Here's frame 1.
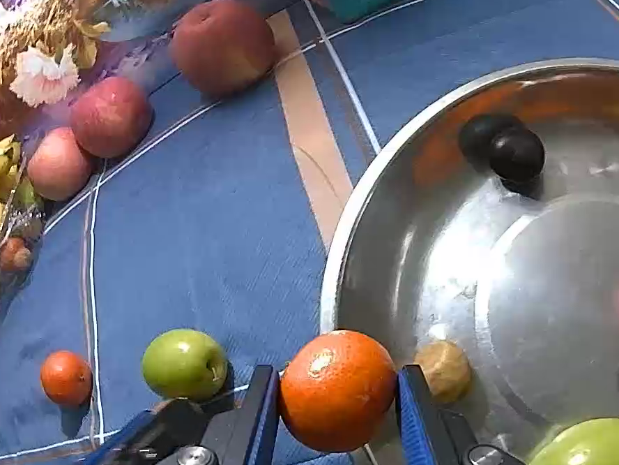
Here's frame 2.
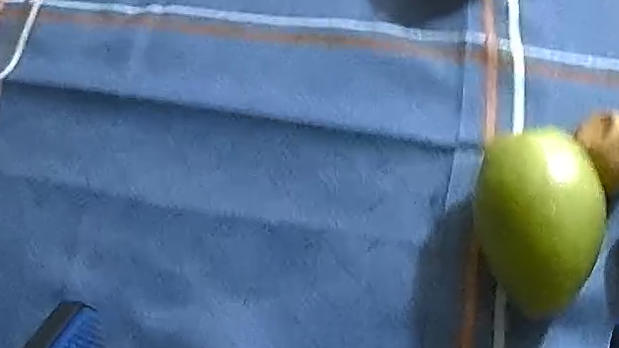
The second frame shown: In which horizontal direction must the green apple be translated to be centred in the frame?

Left.

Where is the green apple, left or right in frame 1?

Left.

